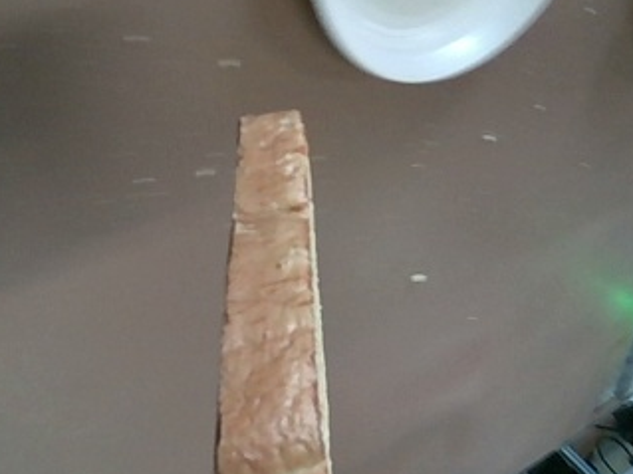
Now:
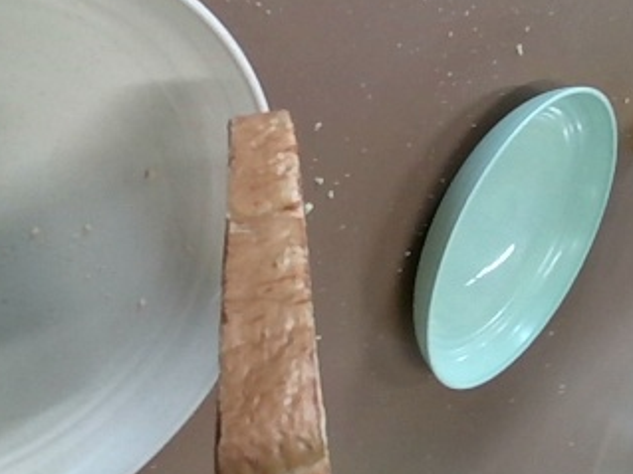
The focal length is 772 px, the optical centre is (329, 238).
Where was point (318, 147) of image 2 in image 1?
out of view
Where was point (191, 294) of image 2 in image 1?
out of view
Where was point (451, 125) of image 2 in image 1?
out of view
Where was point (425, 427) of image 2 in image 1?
out of view
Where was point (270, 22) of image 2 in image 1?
out of view
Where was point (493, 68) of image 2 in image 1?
out of view
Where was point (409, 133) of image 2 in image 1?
out of view
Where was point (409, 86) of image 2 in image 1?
out of view
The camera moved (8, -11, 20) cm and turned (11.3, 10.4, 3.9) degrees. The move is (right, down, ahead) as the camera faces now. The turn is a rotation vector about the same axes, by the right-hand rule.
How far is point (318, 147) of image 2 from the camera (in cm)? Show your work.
Match in image 1: out of view, so can't triangulate
Depth ≈ 33.7 cm
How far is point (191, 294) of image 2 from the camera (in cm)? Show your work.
Match in image 1: out of view, so can't triangulate
Depth ≈ 29.6 cm
